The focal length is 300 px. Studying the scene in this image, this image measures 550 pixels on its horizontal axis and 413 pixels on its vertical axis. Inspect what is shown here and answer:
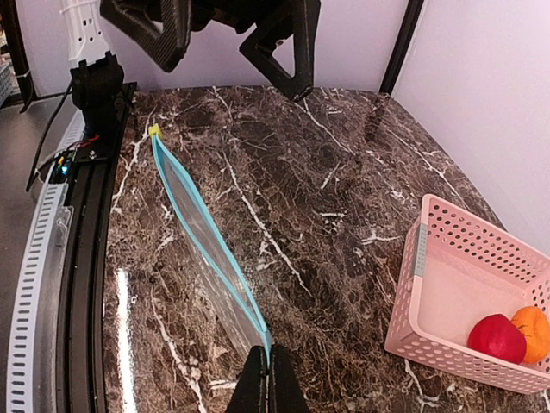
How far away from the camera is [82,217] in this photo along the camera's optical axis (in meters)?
0.356

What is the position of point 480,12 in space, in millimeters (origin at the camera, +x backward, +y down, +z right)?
(-464, -445, 477)

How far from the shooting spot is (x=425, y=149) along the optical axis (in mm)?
611

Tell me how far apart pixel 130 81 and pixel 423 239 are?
69.6cm

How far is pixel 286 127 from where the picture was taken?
22.46 inches

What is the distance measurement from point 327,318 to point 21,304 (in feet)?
1.221

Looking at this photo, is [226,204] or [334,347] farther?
[226,204]

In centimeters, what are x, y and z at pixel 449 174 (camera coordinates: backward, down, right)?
(-56.4, -6.9, 38.0)

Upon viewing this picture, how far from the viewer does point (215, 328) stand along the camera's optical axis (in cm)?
29.3

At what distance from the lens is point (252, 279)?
34.0cm

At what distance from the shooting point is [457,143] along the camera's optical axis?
627 millimetres

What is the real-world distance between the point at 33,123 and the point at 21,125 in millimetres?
36

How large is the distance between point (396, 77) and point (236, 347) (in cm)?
85.4

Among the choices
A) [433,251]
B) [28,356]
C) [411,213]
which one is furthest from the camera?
[411,213]

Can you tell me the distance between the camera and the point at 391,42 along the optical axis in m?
0.734

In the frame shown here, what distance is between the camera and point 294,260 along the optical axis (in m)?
0.367

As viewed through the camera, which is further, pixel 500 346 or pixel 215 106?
pixel 215 106

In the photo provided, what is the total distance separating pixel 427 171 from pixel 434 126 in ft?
0.747

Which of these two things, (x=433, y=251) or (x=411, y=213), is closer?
(x=433, y=251)

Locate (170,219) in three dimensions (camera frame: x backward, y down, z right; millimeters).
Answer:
(-379, 17, -140)

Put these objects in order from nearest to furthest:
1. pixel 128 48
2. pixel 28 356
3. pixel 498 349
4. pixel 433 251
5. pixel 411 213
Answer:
pixel 28 356
pixel 498 349
pixel 433 251
pixel 411 213
pixel 128 48

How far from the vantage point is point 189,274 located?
0.330 metres

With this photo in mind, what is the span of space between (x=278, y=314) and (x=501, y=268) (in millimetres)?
371
